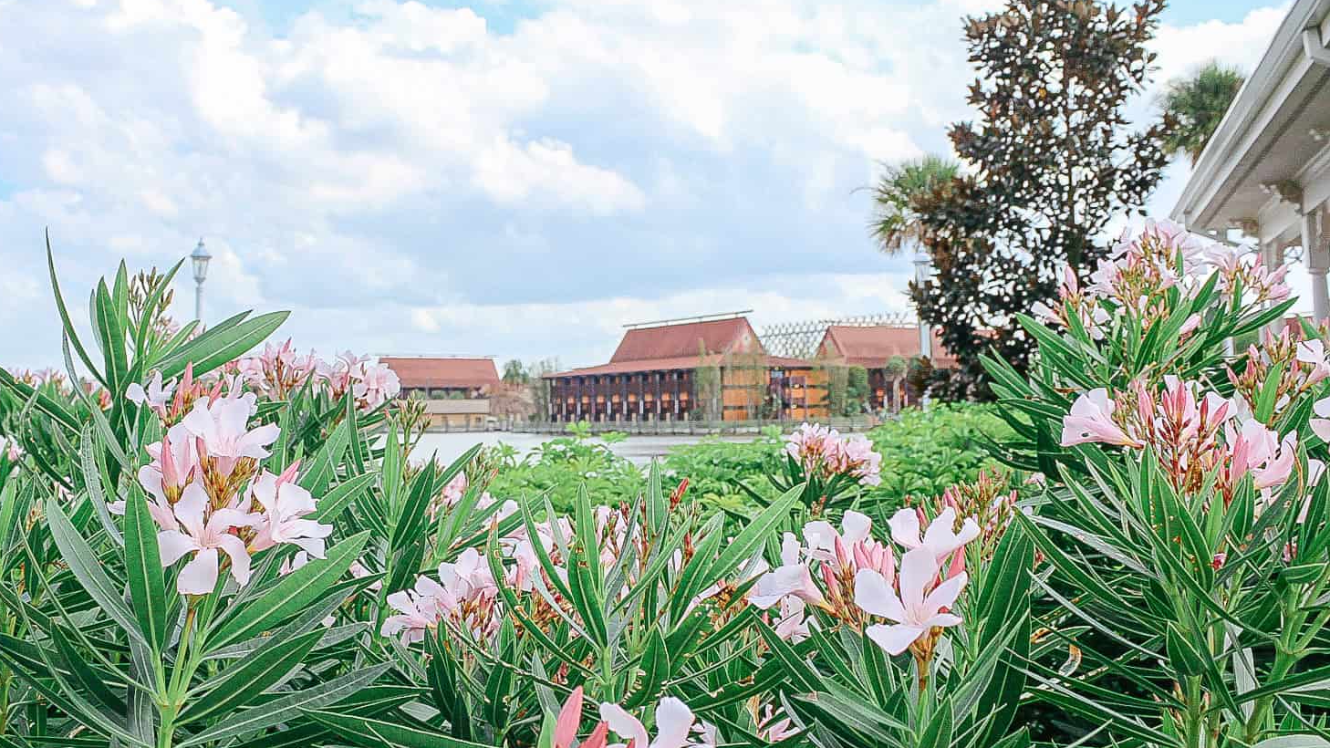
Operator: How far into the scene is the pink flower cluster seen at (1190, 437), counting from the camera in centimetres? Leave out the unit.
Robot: 101.1
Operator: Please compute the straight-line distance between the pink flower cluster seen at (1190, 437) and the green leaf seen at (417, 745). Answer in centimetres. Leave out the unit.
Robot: 59.8
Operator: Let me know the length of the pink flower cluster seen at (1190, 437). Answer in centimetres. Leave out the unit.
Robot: 18.9
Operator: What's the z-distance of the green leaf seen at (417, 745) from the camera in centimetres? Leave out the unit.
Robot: 95.1
